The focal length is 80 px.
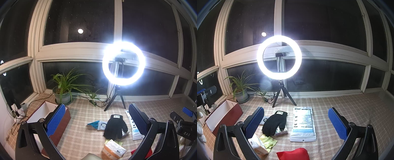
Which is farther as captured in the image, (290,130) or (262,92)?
(262,92)

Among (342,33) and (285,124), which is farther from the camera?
(342,33)

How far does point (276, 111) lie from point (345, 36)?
82.8cm

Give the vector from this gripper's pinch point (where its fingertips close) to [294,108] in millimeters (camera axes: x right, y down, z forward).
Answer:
(-10, 124, 372)

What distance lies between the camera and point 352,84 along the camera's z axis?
0.641 meters

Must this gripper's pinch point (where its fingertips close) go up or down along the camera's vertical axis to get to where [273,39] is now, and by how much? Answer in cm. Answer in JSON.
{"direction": "up", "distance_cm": 27.8}

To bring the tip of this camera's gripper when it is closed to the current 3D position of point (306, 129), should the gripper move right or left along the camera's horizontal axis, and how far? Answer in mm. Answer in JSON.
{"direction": "right", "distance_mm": 55}

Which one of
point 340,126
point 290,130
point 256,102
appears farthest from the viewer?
point 256,102

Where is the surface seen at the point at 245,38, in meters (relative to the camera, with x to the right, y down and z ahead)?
(-0.420, -0.399, 0.445)

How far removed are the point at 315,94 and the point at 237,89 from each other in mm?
677

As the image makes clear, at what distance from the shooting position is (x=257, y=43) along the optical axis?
48.7cm

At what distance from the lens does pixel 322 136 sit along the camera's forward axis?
0.309 m

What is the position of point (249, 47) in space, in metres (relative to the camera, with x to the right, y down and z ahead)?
(-0.365, -0.300, 0.461)

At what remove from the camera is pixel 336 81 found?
24.81 inches

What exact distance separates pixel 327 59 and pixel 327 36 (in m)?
0.203

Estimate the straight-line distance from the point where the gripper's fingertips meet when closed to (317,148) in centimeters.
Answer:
29.8

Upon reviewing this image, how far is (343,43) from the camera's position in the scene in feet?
1.608

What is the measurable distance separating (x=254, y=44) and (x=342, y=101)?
86.5 centimetres

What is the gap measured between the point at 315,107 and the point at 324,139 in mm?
257

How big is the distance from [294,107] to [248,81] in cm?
48.3

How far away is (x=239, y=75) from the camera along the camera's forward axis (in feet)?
1.934

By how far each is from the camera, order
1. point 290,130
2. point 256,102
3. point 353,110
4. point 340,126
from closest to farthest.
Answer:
point 340,126 → point 290,130 → point 353,110 → point 256,102

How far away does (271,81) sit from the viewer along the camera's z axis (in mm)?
631

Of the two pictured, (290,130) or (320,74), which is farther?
(320,74)

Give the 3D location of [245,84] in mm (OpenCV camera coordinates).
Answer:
(-432, -3, 555)

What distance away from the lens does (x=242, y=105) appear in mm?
517

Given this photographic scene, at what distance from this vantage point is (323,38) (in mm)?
492
